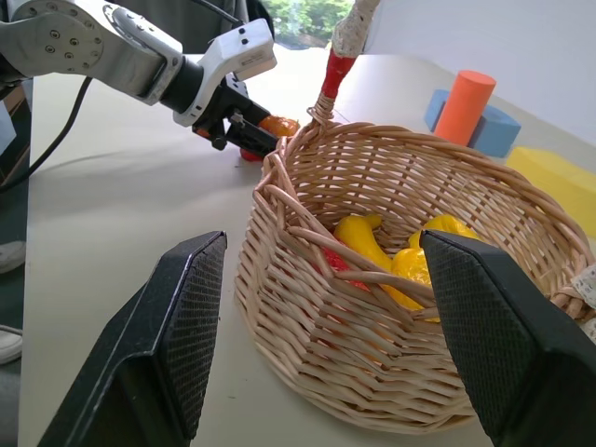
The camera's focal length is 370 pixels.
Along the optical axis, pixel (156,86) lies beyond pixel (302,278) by 136 mm.
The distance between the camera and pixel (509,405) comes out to 62 mm.
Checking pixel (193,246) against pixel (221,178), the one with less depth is pixel (193,246).
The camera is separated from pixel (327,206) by 298 mm.
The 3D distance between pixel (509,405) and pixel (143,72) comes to 318 mm.
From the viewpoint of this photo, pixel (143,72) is 293 mm away.
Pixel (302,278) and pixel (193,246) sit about 89 mm from each other.
